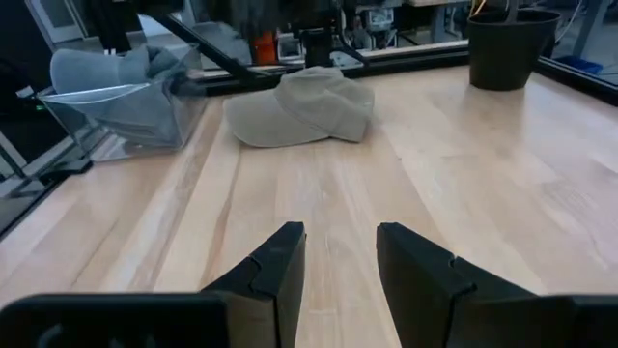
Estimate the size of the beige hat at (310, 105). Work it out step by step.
Physical span ≈ 19.8 cm
Endpoints: (224, 111), (372, 102)
Span in the image = sqrt((372 - 224)^2 + (111 - 102)^2) = 148 px
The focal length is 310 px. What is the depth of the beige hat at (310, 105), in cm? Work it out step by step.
Distance = focal length * physical span / span in the image = 310 * 19.8 / 148 = 41.5 cm
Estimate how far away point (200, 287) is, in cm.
23.9
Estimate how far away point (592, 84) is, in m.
0.426
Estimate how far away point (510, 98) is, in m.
0.454
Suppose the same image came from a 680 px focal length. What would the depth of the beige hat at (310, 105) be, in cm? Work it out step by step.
Distance = focal length * physical span / span in the image = 680 * 19.8 / 148 = 91.0 cm
